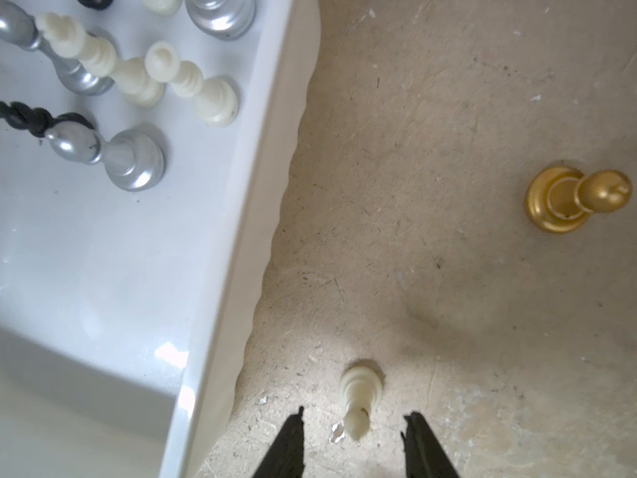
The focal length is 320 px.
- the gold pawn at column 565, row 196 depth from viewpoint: 0.121 m
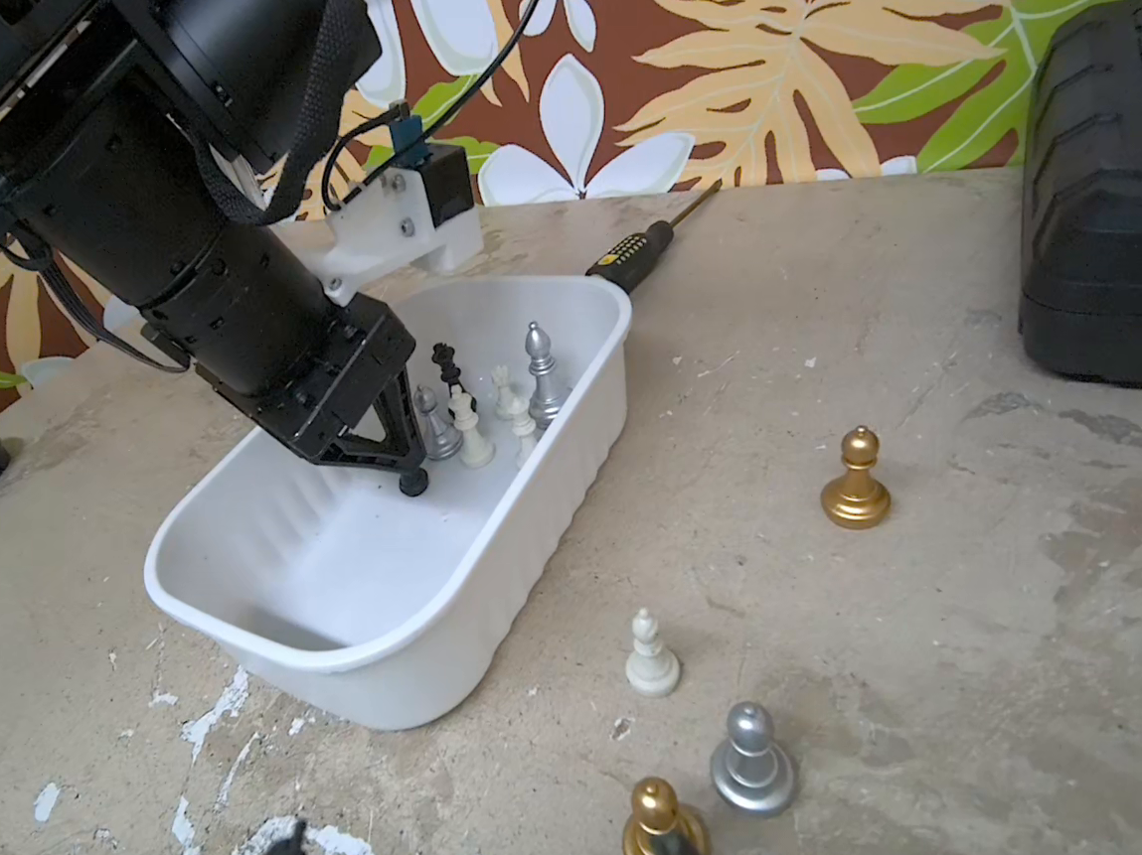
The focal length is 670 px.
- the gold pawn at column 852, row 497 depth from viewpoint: 0.275 m
